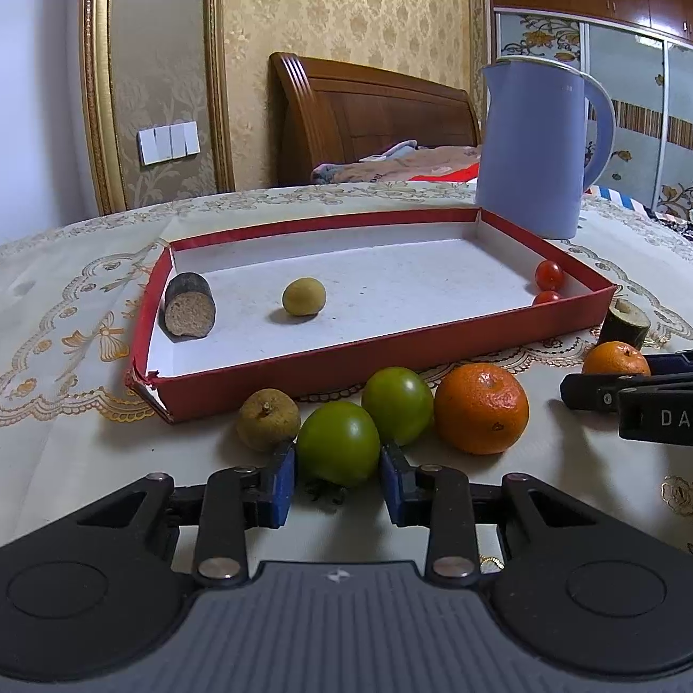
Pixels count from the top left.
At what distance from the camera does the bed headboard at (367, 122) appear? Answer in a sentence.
The distance between the lens and the bed headboard at (367, 122) is 135.9 centimeters.
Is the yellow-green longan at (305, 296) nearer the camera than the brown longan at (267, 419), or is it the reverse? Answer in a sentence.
Between the yellow-green longan at (305, 296) and the brown longan at (267, 419), the one that comes first in depth is the brown longan.
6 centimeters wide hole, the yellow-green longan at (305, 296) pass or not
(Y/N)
Y
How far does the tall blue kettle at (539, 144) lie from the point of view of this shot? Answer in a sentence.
The distance from the camera to the tall blue kettle at (539, 144) is 38.5 centimeters.
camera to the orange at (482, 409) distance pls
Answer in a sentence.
Seen from the camera, the orange at (482, 409) lies at a depth of 15.8 centimeters.
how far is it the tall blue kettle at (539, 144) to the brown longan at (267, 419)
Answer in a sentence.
The tall blue kettle at (539, 144) and the brown longan at (267, 419) are 44.6 centimeters apart.
